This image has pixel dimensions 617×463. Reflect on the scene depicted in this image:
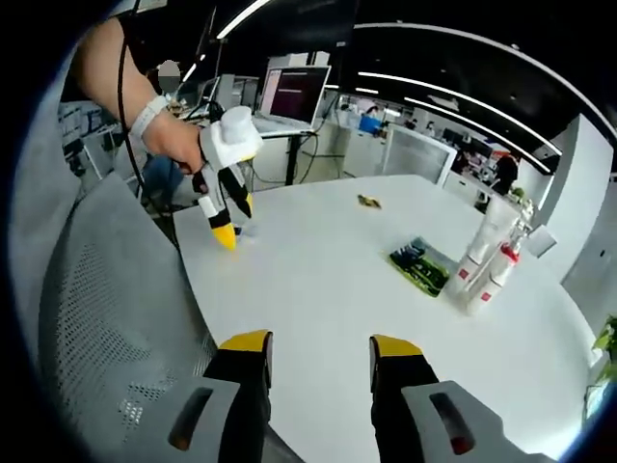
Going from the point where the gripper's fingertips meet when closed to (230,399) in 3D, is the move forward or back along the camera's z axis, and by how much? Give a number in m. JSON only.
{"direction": "back", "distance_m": 0.081}

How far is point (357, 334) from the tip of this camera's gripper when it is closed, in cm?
11.3

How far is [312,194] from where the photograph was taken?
50.4 cm

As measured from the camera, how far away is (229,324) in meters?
0.200

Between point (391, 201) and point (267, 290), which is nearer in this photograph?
point (267, 290)

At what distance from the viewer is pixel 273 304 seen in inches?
9.26

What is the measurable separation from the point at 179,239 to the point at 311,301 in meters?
0.243

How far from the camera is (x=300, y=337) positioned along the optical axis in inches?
8.18

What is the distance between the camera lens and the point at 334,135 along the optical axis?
3266 millimetres

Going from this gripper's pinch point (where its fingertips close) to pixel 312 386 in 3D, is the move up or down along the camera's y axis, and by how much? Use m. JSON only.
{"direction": "down", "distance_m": 0.087}

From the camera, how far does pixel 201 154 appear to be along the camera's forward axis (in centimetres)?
21.4

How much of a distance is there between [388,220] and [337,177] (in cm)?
245.9

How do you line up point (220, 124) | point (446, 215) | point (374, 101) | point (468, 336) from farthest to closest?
point (374, 101), point (446, 215), point (468, 336), point (220, 124)

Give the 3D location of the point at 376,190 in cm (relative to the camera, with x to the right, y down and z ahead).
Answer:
(17.7, -16.4, 62.7)

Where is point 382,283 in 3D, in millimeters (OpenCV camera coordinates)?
(93, 64, 299)

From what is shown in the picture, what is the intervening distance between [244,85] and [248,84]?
99mm

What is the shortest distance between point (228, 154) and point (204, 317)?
0.196 metres

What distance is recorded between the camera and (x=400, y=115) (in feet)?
15.235

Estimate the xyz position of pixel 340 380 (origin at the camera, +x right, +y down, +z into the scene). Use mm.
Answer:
(20, 142, 173)

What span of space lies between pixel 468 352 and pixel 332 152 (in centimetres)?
375.1

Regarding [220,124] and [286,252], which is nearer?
[220,124]

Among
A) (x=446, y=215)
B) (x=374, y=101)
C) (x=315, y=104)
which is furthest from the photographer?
(x=374, y=101)

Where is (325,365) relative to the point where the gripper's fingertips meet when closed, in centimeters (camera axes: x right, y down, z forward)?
(-0.7, 7.4, 5.8)

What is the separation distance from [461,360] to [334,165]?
3.418 meters

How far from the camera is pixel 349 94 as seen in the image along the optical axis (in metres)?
4.386

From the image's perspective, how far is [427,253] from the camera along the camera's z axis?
0.384 meters

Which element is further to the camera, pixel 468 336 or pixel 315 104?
pixel 315 104
